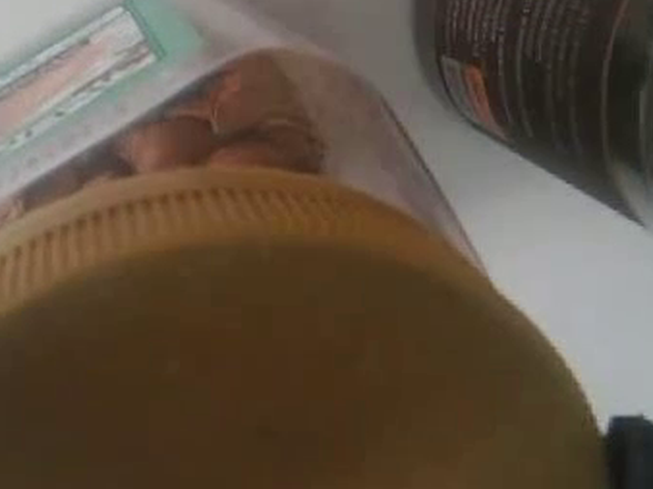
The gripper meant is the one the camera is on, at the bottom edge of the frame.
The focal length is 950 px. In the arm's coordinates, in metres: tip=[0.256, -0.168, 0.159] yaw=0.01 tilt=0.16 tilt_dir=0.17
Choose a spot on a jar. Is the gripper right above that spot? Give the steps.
Jar: at (194, 453)
Spot straight below the gripper: (220, 487)
Gap right in the picture ≈ -0.007 m
Gap up in the picture ≈ 0.021 m
Picture right, in the arm's axes = (cos(yaw), sin(yaw)) = (cos(0.01), sin(0.01)) = (1.000, 0.010)
Picture up, in the arm's axes = (-sin(yaw), cos(yaw)) = (-0.010, 1.000)
Move = gap right × picture right + gap up × picture up = -0.007 × (1.000, 0.010) + 0.021 × (-0.010, 1.000) = (-0.007, 0.021) m
Target = tip + move = (0.256, -0.168) + (-0.007, 0.021) = (0.249, -0.147) m
Distance to move = √((-0.007)² + 0.021²) = 0.022 m
Lined up (within 0.02 m)? 0.022 ≥ 0.02, so no
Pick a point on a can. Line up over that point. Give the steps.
Can: at (636, 28)
Spot straight below the gripper: (220, 487)
Gap right in the picture ≈ 0.078 m
Gap up in the picture ≈ 0.050 m
Picture right, in the arm's axes = (cos(yaw), sin(yaw)) = (cos(0.01), sin(0.01)) = (1.000, 0.010)
Picture up, in the arm's axes = (-sin(yaw), cos(yaw)) = (-0.010, 1.000)
Move = gap right × picture right + gap up × picture up = 0.078 × (1.000, 0.010) + 0.050 × (-0.010, 1.000) = (0.077, 0.051) m
Target = tip + move = (0.256, -0.168) + (0.077, 0.051) = (0.333, -0.117) m
Distance to move = √(0.077² + 0.051²) = 0.092 m
Lined up to begin with (within 0.02 m)? 0.092 ≥ 0.02, so no
